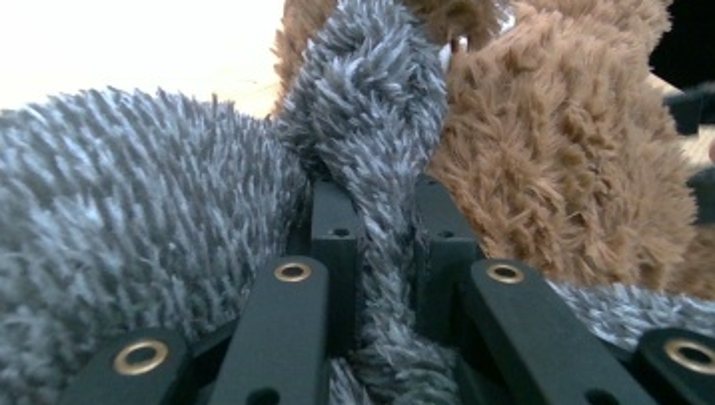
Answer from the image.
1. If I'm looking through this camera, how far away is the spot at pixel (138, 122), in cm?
8.8 cm
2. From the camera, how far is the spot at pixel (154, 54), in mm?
279 mm
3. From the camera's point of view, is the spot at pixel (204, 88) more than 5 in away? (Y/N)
Y
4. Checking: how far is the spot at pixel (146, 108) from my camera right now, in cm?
9.1 cm
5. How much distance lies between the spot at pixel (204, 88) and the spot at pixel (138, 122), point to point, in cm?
19.4 cm
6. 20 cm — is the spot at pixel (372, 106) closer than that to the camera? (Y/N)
Y
